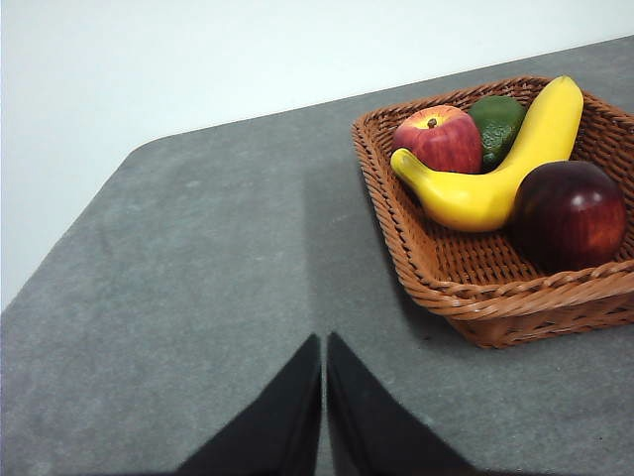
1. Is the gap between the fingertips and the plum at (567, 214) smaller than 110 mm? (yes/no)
no
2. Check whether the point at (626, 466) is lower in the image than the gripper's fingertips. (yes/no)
yes
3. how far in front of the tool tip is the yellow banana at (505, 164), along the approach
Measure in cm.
21.4 cm
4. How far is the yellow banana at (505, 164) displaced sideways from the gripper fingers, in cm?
right: 12.8 cm
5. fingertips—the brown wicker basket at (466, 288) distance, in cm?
10.6 cm
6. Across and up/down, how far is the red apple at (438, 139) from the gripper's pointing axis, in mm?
right: 83 mm and up: 23 mm
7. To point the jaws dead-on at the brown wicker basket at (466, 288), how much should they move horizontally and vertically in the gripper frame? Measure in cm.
right: 6.4 cm and down: 2.3 cm
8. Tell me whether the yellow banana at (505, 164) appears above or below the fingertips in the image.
above
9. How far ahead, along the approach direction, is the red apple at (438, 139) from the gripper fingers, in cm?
23.1 cm
